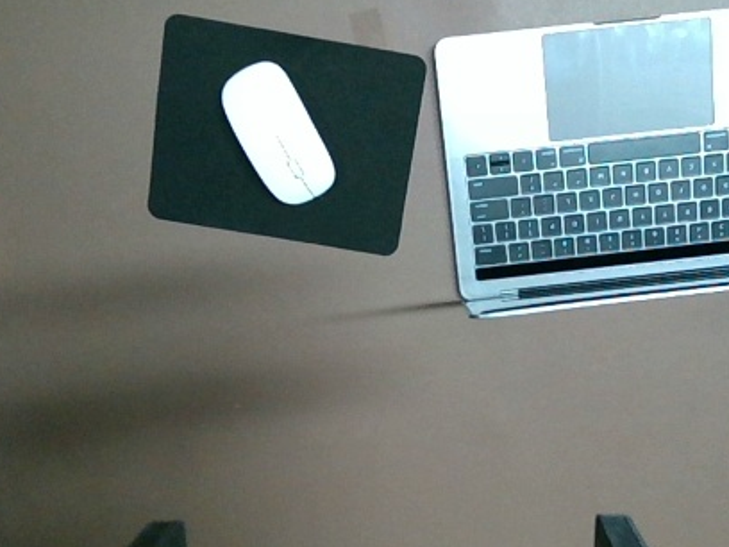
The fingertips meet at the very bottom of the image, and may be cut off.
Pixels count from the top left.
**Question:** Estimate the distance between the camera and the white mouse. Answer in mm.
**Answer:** It's 531 millimetres away.

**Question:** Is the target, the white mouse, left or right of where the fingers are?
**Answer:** I'd say left.

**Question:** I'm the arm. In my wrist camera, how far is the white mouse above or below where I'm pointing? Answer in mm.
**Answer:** Move 144 millimetres up.

